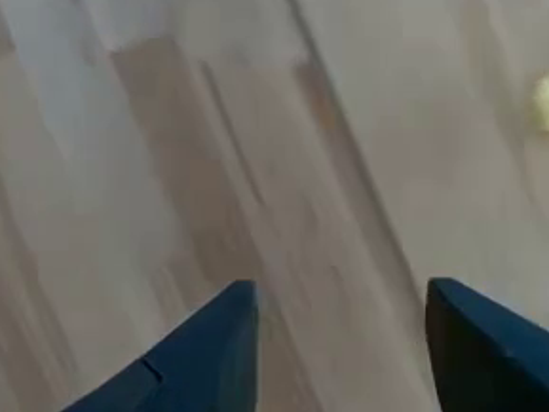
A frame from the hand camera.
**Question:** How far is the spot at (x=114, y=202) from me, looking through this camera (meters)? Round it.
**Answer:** 0.34 m

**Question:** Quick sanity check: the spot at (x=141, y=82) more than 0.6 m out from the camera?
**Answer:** No

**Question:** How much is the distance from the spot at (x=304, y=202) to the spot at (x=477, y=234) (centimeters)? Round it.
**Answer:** 16 cm

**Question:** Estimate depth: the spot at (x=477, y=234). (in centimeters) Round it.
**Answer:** 21 cm

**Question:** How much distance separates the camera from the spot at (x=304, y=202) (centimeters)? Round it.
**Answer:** 35 cm

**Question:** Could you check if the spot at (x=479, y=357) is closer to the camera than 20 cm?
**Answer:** Yes

